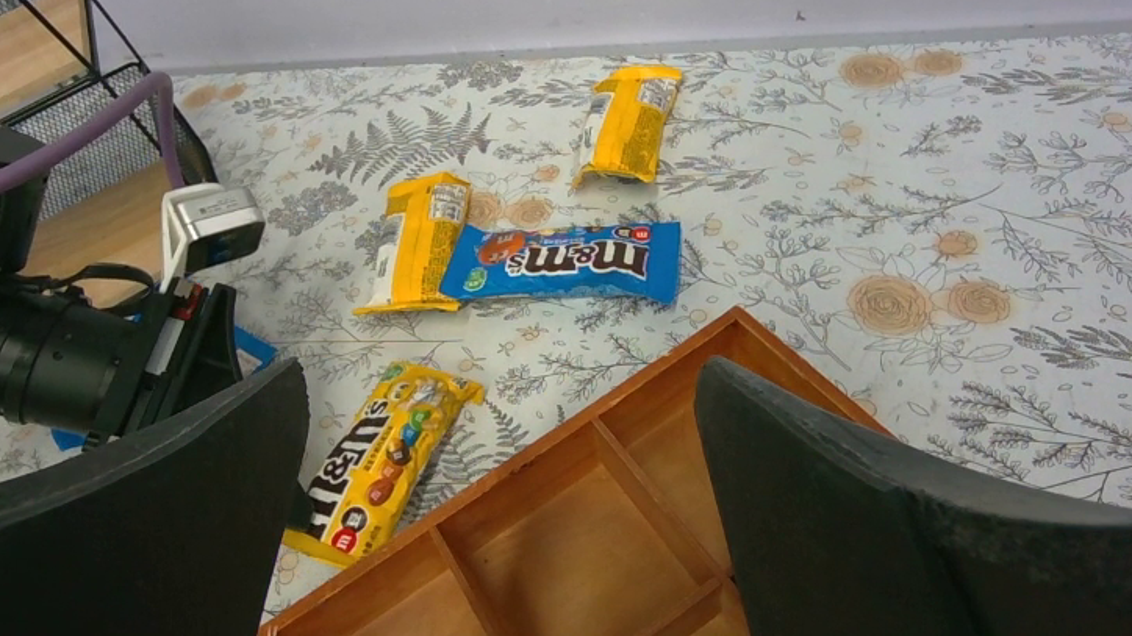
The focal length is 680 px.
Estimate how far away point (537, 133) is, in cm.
51.3
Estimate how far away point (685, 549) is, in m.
0.276
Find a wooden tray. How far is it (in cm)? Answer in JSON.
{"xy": [568, 563], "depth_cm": 30.6}
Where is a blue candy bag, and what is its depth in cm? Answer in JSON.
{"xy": [601, 260], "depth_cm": 38.5}
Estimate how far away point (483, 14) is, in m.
0.600
